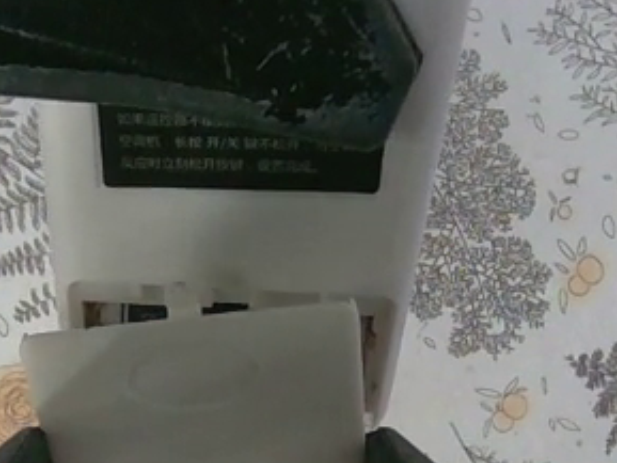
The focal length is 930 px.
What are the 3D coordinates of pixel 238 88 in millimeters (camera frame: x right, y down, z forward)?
(-8, -16, 104)

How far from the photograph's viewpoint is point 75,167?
121 mm

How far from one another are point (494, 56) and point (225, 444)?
27.1 centimetres

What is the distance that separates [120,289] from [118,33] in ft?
0.146

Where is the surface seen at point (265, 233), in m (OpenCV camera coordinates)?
(-0.006, 0.000, 0.129)

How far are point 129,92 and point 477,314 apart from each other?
28.1cm

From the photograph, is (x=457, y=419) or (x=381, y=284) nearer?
(x=381, y=284)

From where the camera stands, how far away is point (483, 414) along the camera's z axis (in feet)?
1.187

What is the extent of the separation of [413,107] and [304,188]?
18mm

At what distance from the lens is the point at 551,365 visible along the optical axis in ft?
1.196

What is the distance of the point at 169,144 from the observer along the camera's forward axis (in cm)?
11.9

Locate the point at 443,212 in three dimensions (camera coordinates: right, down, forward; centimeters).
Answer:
(5.1, -0.7, 36.7)

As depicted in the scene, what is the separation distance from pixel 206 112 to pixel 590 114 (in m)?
0.294

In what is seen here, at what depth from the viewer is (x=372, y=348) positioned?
14.3 centimetres

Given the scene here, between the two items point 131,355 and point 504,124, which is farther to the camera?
point 504,124

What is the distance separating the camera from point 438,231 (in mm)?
366

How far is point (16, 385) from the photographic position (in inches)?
13.88

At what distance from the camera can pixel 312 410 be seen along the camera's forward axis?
13.2 cm

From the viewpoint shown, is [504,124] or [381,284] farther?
[504,124]

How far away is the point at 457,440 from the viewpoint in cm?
36.1

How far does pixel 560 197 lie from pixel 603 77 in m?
0.048
